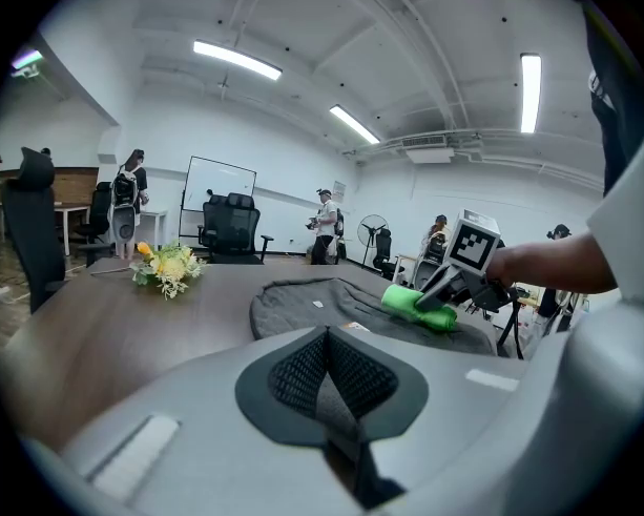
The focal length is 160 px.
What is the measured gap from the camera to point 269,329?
203 mm

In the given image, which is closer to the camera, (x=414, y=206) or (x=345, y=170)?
(x=414, y=206)

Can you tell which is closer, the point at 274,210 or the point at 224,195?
the point at 224,195

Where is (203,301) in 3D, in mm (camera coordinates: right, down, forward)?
(-272, 101, 310)

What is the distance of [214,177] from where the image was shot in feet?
7.22

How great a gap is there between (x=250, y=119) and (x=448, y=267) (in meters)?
3.81

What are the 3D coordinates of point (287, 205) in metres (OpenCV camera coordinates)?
(-0.805, -1.213, 3.496)

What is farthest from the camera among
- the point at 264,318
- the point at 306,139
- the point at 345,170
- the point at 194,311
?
the point at 345,170

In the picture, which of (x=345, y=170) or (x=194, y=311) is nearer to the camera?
(x=194, y=311)

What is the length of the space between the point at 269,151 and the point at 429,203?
3601 millimetres

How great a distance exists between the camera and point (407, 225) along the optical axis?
336.6 centimetres

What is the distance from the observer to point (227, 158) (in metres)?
2.39

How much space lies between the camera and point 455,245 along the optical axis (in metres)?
0.19

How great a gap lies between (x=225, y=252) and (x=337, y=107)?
2555 millimetres

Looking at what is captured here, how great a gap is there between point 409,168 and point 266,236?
147.44 inches

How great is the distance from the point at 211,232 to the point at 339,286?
1.39 metres

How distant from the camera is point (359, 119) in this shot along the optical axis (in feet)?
8.25

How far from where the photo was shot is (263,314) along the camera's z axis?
237 millimetres

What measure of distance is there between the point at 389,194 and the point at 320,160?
6.410 ft

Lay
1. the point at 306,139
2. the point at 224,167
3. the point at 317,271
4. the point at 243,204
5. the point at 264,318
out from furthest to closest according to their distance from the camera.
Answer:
the point at 306,139
the point at 224,167
the point at 243,204
the point at 317,271
the point at 264,318

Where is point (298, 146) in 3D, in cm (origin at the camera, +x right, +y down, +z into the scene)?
(-53.6, -252.9, 311.0)

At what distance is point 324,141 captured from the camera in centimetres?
341.4

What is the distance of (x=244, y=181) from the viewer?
2541mm
